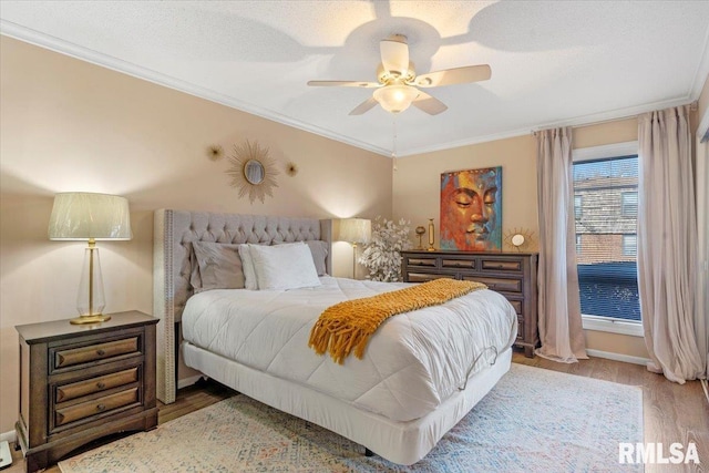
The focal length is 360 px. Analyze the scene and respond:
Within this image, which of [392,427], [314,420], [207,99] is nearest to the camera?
[392,427]

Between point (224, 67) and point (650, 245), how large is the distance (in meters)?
4.21

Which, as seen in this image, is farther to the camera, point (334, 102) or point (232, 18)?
point (334, 102)

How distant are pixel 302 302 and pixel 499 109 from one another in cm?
285

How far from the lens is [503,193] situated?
4594 millimetres

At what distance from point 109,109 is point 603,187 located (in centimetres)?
480

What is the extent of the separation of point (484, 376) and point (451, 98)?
8.06ft

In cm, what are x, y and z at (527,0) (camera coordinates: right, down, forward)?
(97, -132, 202)

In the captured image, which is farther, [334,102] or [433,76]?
[334,102]

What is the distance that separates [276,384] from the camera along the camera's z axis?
7.48ft

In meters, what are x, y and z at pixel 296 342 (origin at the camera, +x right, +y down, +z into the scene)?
(-0.34, 0.63, 2.13)

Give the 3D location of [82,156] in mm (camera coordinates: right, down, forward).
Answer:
(-1972, -578, 2629)

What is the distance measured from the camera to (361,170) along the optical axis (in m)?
5.16

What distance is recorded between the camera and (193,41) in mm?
2484

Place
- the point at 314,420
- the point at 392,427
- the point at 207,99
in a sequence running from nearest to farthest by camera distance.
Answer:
the point at 392,427, the point at 314,420, the point at 207,99

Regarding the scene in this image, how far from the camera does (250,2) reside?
2.08m

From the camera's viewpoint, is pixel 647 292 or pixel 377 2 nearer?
pixel 377 2

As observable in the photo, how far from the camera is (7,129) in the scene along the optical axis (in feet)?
7.59

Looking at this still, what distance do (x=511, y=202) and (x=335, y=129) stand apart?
2.38 metres

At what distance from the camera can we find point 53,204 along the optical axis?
238cm

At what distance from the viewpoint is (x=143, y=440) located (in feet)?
7.54

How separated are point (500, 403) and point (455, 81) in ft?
7.74

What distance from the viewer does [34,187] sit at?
2418 mm
